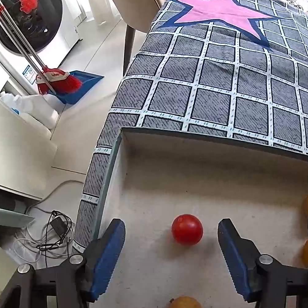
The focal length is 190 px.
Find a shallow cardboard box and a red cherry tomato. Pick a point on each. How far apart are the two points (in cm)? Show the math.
Shallow cardboard box: at (231, 154), depth ≈ 13.0 cm
Red cherry tomato: at (187, 229), depth ≈ 11.7 cm
Offset across the image ≈ 5.9 cm
Depth offset = 13.0 - 11.7 = 1.3 cm
Distance = √(offset across the image² + depth offset²) = √(5.9² + 1.3²) = 6.0 cm
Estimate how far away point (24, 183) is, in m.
0.60
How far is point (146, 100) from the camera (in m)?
0.17
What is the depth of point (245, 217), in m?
0.13
